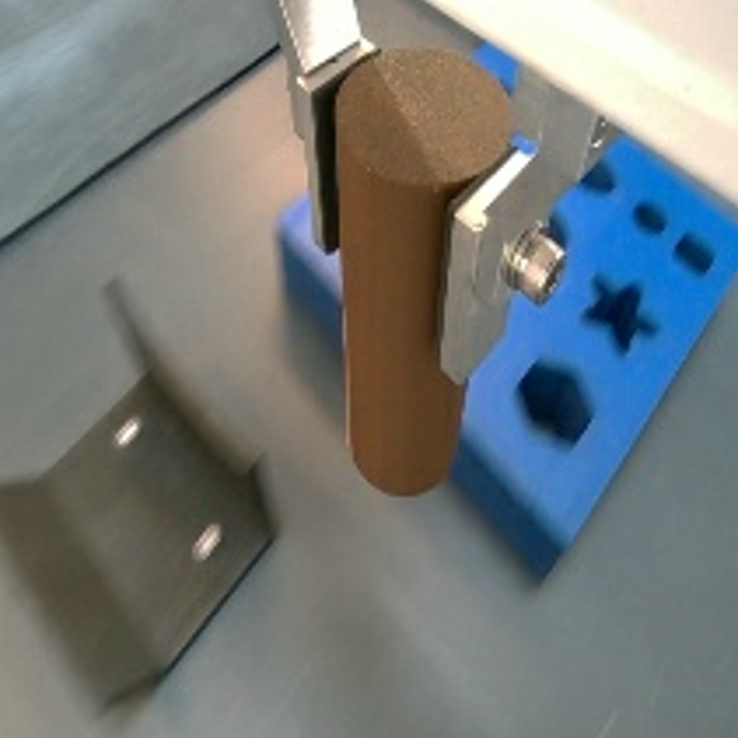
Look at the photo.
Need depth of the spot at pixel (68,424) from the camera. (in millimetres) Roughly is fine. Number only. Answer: 342
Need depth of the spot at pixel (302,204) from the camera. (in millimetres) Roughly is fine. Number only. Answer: 358
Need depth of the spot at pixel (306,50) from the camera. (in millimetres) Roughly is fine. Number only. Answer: 124
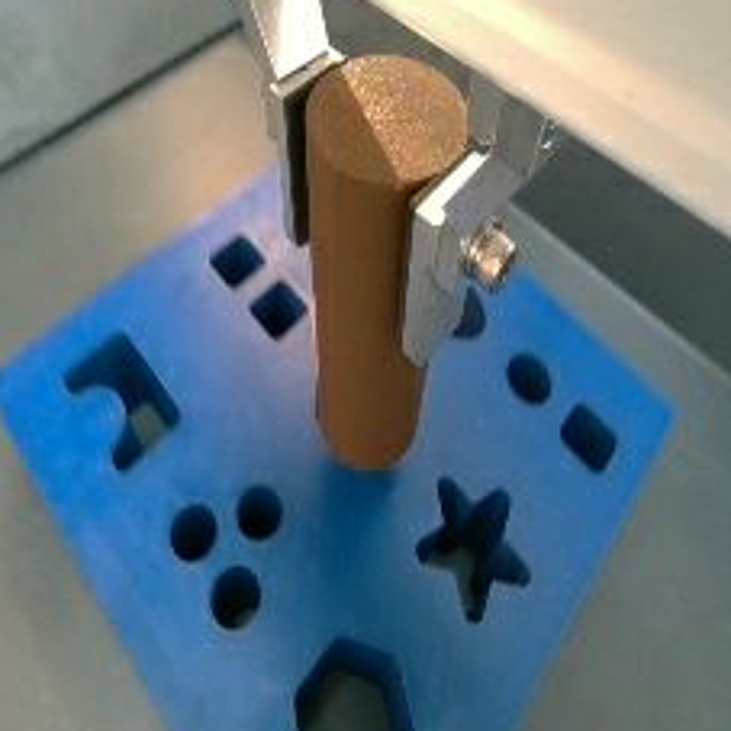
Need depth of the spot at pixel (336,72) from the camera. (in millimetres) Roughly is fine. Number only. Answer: 131
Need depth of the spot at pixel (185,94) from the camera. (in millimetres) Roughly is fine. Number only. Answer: 390
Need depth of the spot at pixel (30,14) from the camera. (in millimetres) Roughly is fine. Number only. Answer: 342
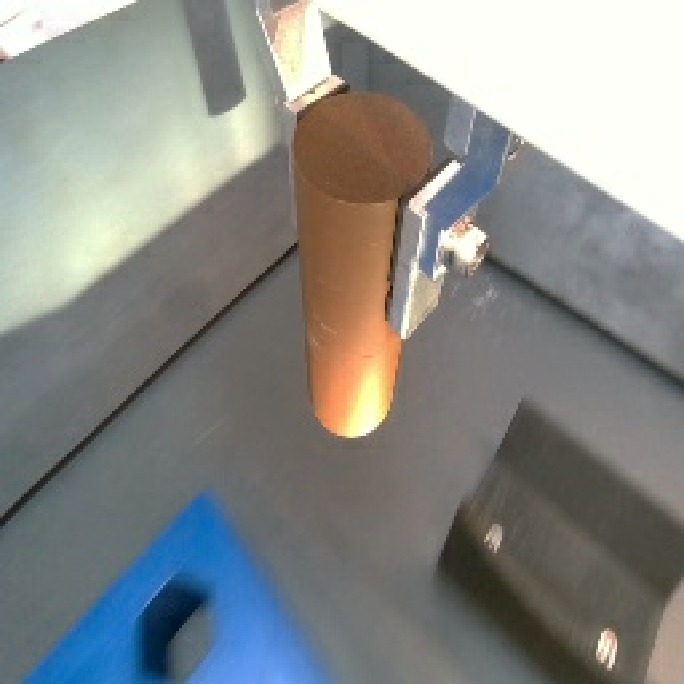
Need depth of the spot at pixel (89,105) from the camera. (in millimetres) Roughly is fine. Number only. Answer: 320
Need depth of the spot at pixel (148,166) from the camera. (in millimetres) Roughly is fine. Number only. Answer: 351
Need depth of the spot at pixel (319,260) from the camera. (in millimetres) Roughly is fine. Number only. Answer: 126
